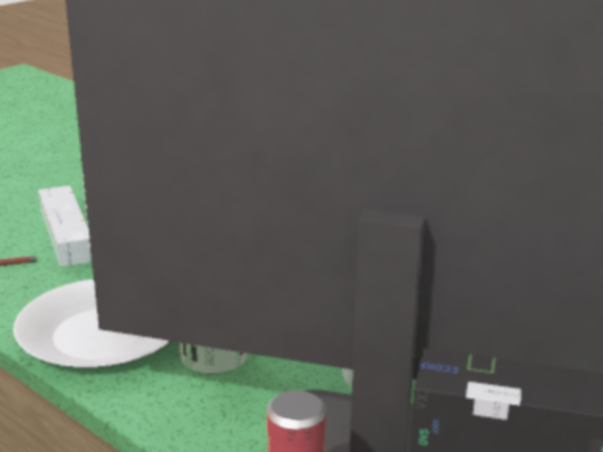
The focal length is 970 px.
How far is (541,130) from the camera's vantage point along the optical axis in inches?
31.92

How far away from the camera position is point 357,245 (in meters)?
0.90

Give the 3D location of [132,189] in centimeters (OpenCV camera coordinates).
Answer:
(-16.3, -3.5, 93.9)

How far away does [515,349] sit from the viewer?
2.968 ft

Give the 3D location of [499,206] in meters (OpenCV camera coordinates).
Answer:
(0.173, -0.017, 0.849)

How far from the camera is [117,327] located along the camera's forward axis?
39.99 inches

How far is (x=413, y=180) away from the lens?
859 millimetres

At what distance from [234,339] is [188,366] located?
17.0 centimetres

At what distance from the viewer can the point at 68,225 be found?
1.40 meters

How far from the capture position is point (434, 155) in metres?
0.84

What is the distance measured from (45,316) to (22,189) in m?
0.44

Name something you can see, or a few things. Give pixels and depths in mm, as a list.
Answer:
- box (65, 225): 1397 mm
- monitor (427, 181): 857 mm

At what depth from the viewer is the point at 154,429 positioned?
1.04 meters
